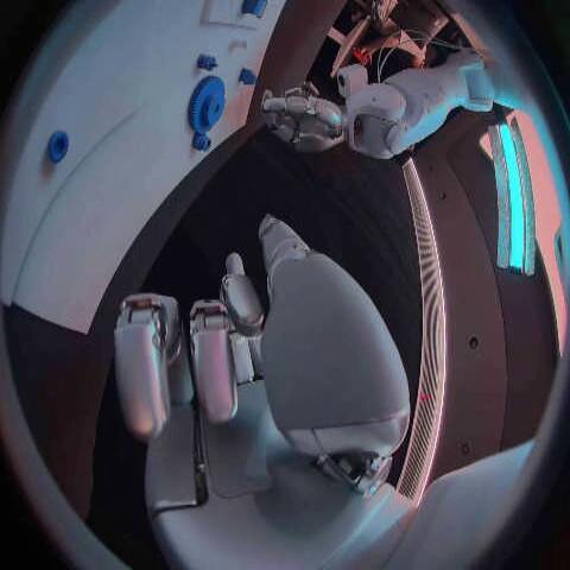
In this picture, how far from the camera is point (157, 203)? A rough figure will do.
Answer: 16 centimetres.
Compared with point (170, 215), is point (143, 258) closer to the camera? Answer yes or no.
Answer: Yes.
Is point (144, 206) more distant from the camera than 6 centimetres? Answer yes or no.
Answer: Yes.
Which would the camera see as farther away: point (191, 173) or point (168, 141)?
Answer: Point (191, 173).
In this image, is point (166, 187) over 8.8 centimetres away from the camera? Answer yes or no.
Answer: Yes.
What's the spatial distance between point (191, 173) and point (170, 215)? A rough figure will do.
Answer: 7 centimetres.
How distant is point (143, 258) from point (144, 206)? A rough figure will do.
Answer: 8 centimetres.
